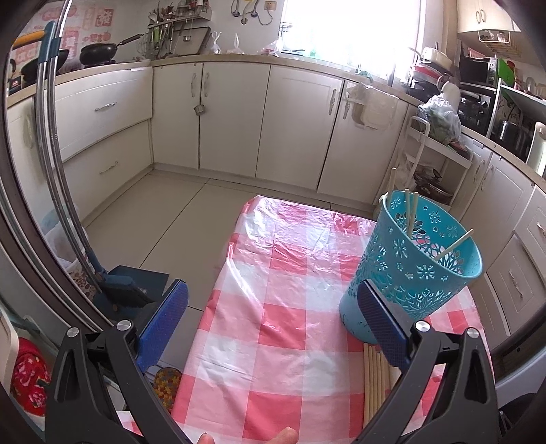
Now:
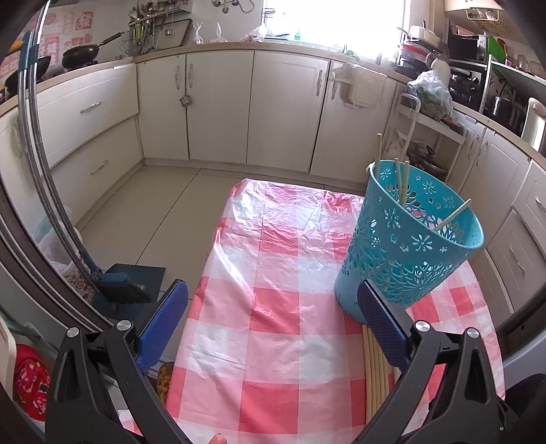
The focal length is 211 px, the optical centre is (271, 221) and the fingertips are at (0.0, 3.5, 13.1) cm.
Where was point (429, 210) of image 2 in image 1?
[433, 238]
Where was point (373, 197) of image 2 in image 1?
[384, 227]
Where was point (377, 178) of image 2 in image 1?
[388, 209]
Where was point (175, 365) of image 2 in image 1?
[184, 373]
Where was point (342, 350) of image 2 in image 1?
[343, 366]
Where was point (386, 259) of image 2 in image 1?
[392, 284]
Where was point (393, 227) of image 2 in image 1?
[401, 257]
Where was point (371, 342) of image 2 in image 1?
[371, 359]
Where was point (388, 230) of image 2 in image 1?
[395, 259]
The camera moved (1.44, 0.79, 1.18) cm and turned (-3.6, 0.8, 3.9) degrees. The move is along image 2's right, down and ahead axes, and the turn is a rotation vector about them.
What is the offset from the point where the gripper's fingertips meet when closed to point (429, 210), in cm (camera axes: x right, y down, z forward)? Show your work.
Same point in image 1: (433, 238)
Lens distortion: too large to triangulate
Depth by eye ~ 20.0 cm
Right of the camera ~ 19.1 cm
Down from the camera ~ -1.3 cm
From the fingertips = (right, down, depth) - fingertips = (19.1, -1.3, 20.0) - (0.0, 3.5, 13.1) = (19.1, -4.8, 6.9) cm
Would closing now pinch that exact spot? no
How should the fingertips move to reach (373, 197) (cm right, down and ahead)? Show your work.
Same point in image 1: (384, 227)
Lens distortion: too large to triangulate
Depth by eye ~ 15.5 cm
Right of the camera ~ 8.2 cm
Down from the camera ~ -2.0 cm
From the fingertips = (right, down, depth) - fingertips = (8.2, -2.0, 15.5) - (0.0, 3.5, 13.1) = (8.2, -5.5, 2.4) cm
Would closing now pinch that exact spot? no
